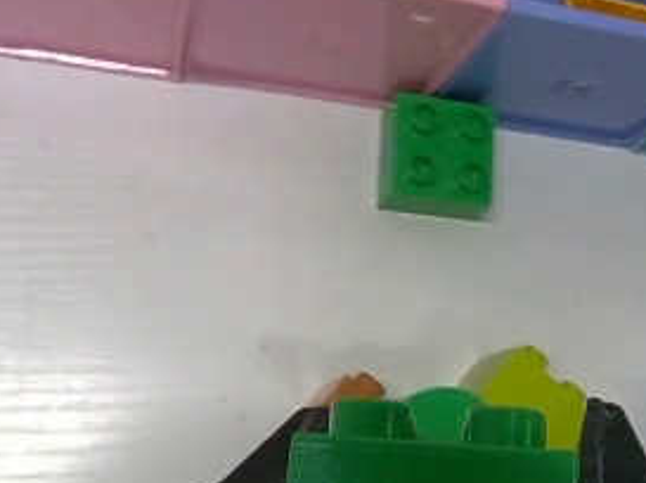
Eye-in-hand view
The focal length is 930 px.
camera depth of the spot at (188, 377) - 10.5 inches
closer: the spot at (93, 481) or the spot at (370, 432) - the spot at (370, 432)
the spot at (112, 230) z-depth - 10.8 inches
